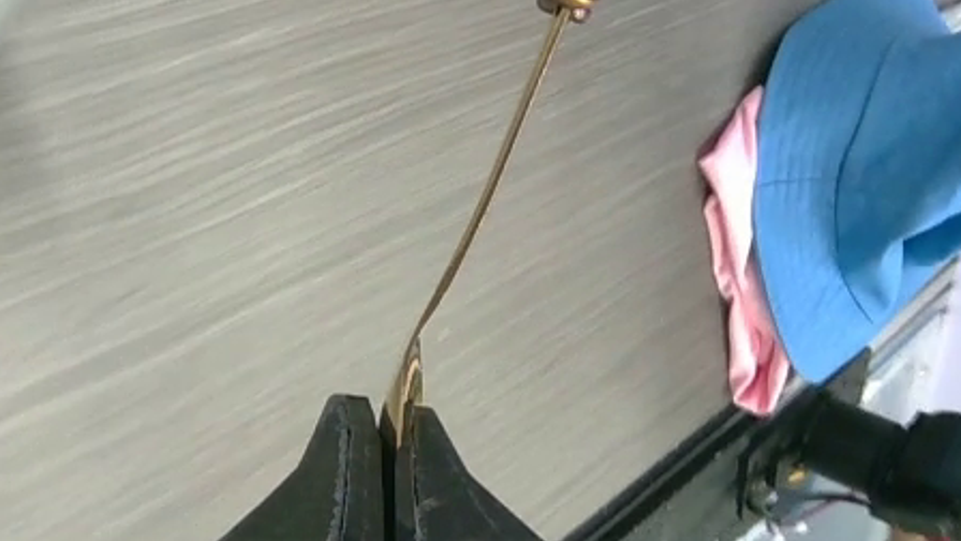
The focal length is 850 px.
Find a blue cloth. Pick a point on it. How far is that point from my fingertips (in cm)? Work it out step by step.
Where the fingertips would meet: at (384, 408), depth ≈ 14.9 cm
Blue cloth: at (912, 140), depth ≈ 43.3 cm
Forward = object depth − fingertip depth = 43.3 − 14.9 = 28.4 cm
Right of the fingertips ≈ 26.8 cm
Down from the fingertips ≈ -10.3 cm
Total distance = √(forward² + right² + down²) = √(28.4² + 26.8² + (-10.3)²) = 40.4 cm
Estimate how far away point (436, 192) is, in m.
0.330
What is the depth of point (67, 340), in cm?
24.9
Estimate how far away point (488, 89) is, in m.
0.331
